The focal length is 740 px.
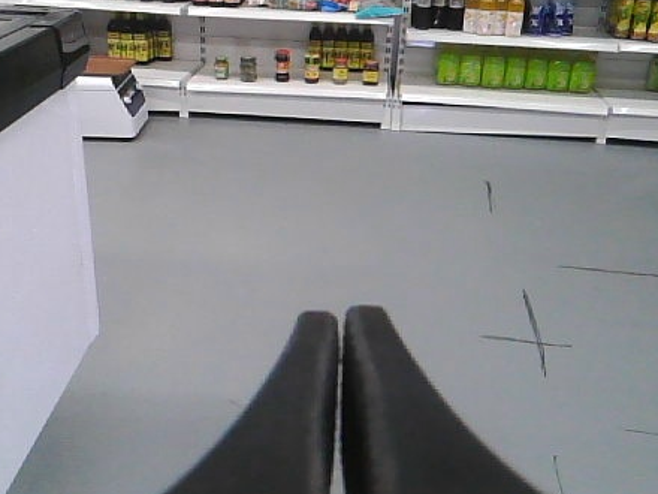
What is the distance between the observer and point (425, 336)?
182.7 centimetres

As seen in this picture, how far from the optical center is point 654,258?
223.5 centimetres

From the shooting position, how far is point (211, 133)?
3.087 meters

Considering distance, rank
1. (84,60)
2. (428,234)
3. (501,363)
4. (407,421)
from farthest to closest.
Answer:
(428,234) → (501,363) → (84,60) → (407,421)

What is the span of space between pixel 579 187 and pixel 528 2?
96.7 centimetres

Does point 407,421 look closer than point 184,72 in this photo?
Yes

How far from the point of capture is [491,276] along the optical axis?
210.1 centimetres

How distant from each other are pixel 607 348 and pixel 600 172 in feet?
4.074

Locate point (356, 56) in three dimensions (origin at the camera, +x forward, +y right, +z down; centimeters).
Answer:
(335.1, 12.7, -88.1)

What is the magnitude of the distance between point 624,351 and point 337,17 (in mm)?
1882

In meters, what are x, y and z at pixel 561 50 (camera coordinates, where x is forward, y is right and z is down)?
(3.227, 1.038, -0.877)

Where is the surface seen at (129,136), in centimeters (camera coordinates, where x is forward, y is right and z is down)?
(298.4, -80.9, -44.6)

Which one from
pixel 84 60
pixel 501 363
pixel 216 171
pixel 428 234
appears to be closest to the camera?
pixel 84 60

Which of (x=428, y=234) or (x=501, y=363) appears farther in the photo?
(x=428, y=234)

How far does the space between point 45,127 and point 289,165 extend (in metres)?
1.880

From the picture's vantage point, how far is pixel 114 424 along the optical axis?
152.0 cm

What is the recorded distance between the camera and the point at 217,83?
128.81 inches

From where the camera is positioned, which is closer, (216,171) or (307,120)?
(216,171)

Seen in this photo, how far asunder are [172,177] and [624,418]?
169.3 cm

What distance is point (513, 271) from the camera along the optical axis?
6.968 feet

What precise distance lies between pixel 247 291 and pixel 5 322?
111.5cm

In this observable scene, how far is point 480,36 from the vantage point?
309.7 centimetres

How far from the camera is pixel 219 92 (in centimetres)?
320.6
